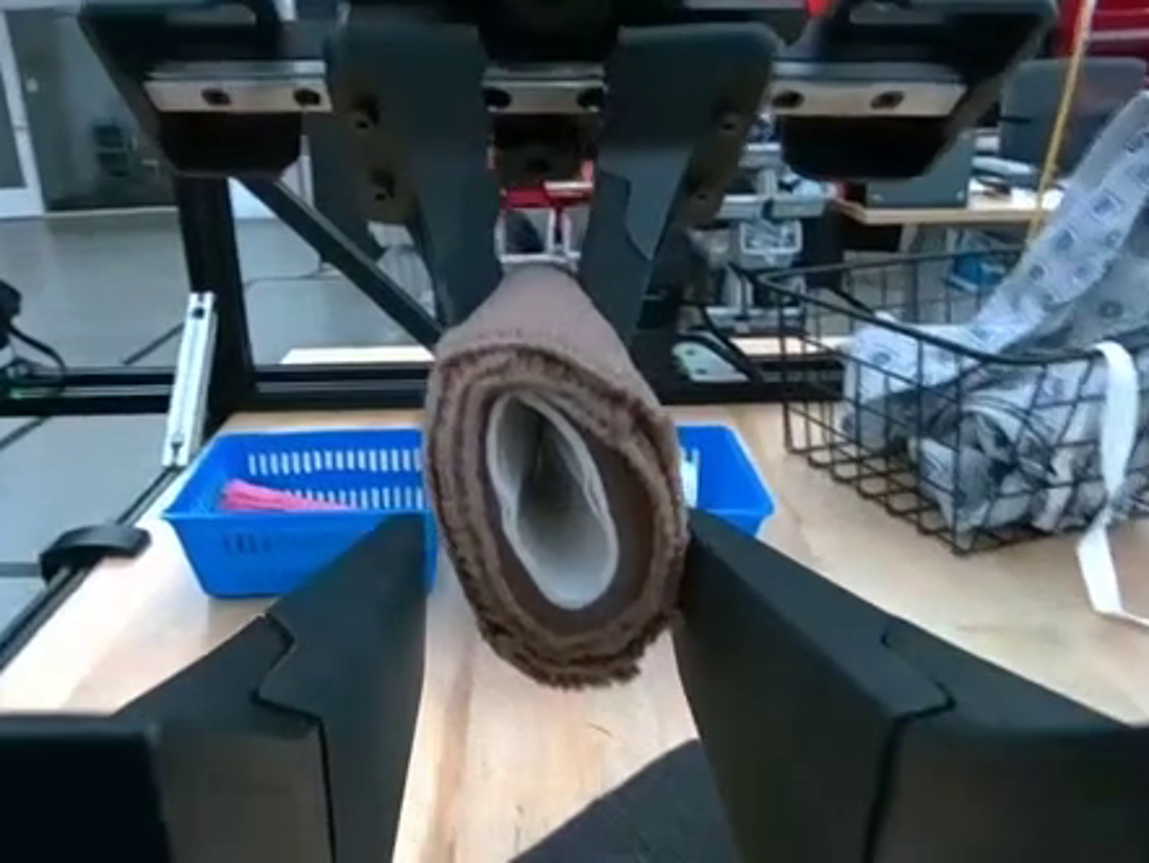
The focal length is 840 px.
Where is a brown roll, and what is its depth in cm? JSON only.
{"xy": [552, 435], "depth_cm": 9.3}
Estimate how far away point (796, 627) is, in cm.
7.2
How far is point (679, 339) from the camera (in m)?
0.724
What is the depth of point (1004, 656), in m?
0.383
